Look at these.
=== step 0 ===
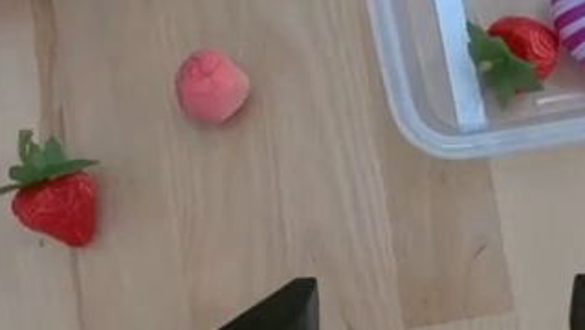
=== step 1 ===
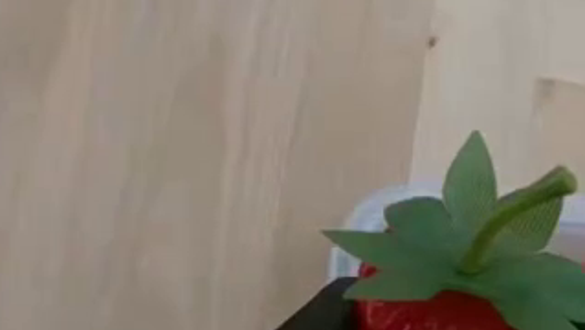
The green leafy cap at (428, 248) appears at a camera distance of 9 cm.
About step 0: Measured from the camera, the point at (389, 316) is 25 cm away.
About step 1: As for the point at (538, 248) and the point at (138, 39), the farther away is the point at (138, 39).
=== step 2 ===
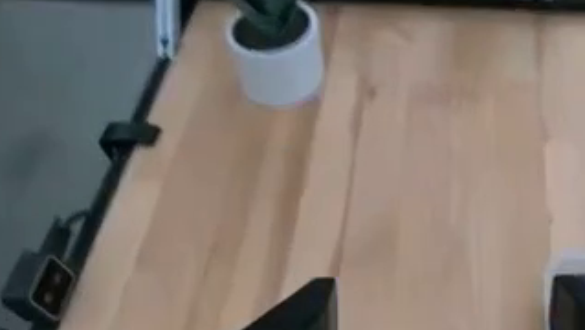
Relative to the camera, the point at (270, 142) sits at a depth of 63 cm.
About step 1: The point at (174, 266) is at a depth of 23 cm.
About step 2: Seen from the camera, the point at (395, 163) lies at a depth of 59 cm.
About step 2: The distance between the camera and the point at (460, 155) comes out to 58 cm.
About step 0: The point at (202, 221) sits 27 cm from the camera.
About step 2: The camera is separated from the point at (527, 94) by 62 cm.
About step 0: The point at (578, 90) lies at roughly 25 cm from the camera.
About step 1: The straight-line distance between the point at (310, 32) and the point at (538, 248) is 17 cm.
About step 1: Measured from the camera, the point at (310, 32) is 24 cm away.
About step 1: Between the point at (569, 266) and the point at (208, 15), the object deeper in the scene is the point at (208, 15).
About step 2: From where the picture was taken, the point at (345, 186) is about 58 cm away.
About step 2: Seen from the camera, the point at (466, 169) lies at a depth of 57 cm.
